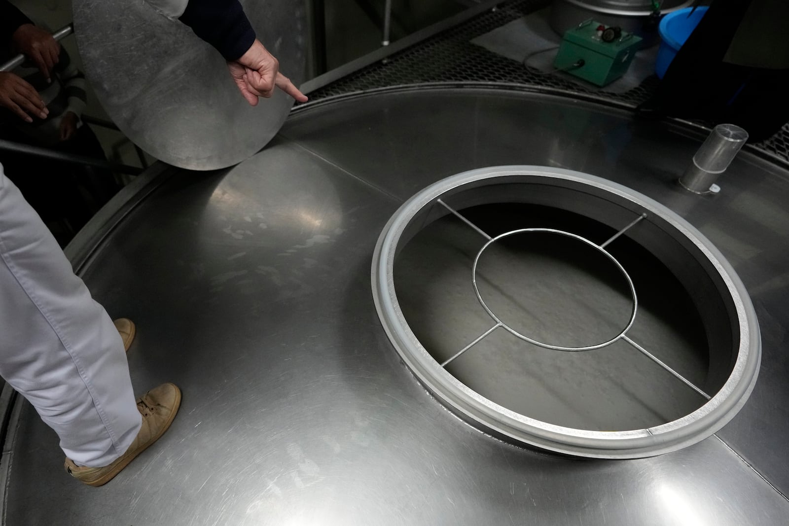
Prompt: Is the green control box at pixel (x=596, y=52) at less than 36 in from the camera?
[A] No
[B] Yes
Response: A

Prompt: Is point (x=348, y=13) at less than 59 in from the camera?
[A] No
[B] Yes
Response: A

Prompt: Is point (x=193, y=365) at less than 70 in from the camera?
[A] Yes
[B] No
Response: A

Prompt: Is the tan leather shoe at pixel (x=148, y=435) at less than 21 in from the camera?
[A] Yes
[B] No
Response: B

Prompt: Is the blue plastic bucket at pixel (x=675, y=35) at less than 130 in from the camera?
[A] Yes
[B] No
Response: A

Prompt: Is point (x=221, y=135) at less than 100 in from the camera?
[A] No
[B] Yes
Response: B

